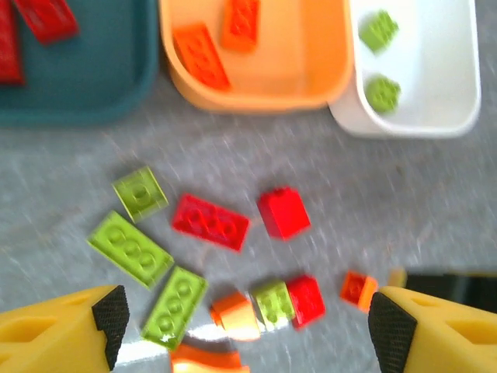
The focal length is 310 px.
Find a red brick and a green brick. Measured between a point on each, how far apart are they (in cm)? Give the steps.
Red brick: pixel (210, 221), depth ≈ 26.7 cm
Green brick: pixel (175, 305), depth ≈ 26.3 cm
Gap across the image ≈ 7.9 cm
Depth gap = 26.7 - 26.3 = 0.4 cm
Straight-line distance = √(gap across the image² + depth gap²) = √(7.9² + 0.4²) = 7.9 cm
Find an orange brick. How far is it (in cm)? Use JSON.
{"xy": [234, 315], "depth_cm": 25.7}
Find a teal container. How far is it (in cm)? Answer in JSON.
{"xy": [117, 86], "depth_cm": 26.1}
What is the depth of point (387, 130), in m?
0.283
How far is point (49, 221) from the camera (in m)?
0.243
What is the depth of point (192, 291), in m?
0.265
